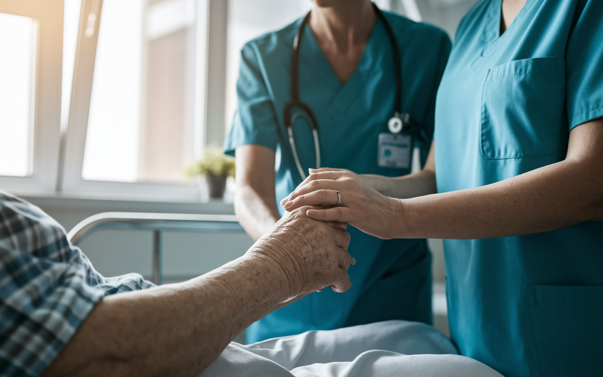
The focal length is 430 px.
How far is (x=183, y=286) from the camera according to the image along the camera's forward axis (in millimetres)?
582

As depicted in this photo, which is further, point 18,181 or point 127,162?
point 127,162

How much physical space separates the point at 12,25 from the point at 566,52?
7.73 feet

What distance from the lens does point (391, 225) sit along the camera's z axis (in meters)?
0.79

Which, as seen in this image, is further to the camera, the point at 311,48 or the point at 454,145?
the point at 311,48

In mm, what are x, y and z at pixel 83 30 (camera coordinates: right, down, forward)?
(-1100, -798, 2162)

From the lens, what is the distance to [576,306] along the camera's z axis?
0.74 metres

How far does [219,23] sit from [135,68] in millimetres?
566

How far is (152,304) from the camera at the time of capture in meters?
0.54

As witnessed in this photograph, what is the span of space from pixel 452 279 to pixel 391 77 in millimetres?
605

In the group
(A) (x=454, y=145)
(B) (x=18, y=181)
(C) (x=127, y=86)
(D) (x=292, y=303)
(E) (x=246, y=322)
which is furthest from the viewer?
(C) (x=127, y=86)

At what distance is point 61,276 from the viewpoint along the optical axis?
535mm

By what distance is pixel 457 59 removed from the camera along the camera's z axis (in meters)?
1.07

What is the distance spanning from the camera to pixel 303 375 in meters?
0.71

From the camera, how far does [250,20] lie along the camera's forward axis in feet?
9.15

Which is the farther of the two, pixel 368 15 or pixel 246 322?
pixel 368 15

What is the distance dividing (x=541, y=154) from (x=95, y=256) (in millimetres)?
1833

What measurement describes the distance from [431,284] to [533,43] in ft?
2.43

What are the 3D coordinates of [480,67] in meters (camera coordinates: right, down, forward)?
(0.39, -0.27, 0.94)

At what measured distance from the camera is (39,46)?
83.1 inches

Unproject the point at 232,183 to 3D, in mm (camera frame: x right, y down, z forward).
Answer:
(-436, -31, 2727)

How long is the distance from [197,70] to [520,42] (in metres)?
2.17

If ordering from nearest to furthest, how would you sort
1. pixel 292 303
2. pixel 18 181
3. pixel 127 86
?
pixel 292 303, pixel 18 181, pixel 127 86
